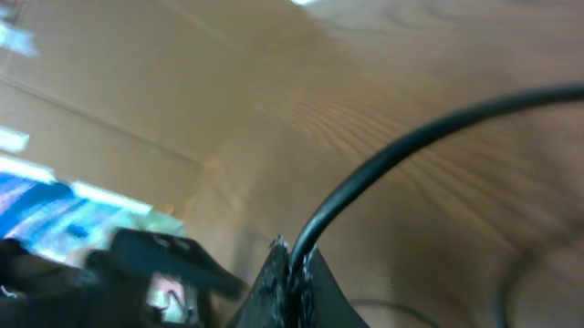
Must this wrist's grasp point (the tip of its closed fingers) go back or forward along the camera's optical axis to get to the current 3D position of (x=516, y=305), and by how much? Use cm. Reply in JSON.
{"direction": "forward", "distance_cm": 11.2}

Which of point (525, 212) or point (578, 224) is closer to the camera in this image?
point (578, 224)

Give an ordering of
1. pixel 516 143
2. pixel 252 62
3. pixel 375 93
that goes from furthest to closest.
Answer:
pixel 252 62 > pixel 375 93 > pixel 516 143

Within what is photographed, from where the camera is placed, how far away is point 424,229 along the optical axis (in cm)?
28.5

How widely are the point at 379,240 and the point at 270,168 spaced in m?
0.328

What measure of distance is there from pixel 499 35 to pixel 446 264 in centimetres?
24.2

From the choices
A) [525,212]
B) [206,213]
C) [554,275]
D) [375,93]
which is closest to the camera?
[554,275]

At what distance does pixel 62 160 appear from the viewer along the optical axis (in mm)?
858

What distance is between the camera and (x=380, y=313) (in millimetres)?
286

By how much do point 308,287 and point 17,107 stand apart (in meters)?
1.034

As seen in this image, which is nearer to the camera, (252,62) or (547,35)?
(547,35)

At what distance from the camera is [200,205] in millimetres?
897

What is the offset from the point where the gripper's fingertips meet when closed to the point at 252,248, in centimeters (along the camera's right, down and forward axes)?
(-6.7, 12.1, 44.3)

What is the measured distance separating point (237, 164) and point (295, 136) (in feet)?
0.829

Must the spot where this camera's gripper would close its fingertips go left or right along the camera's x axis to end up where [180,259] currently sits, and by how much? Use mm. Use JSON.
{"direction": "left", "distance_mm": 65}

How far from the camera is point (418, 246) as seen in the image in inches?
11.17

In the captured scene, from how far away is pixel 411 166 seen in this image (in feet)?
1.074

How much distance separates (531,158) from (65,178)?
1078 mm

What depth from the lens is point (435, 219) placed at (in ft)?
0.920

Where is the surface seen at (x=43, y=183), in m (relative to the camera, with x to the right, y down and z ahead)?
(-0.724, 0.063, 0.863)

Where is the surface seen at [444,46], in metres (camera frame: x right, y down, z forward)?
(0.191, -0.142, 0.360)

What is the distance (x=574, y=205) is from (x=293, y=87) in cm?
56.3

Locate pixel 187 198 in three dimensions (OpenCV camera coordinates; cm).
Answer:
(-35.2, 12.4, 102.4)

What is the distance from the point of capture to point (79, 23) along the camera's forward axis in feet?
2.521

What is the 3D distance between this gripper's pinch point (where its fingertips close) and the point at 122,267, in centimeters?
13.6

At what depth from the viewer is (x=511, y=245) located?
0.732ft

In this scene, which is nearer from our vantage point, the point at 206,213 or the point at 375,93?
the point at 375,93
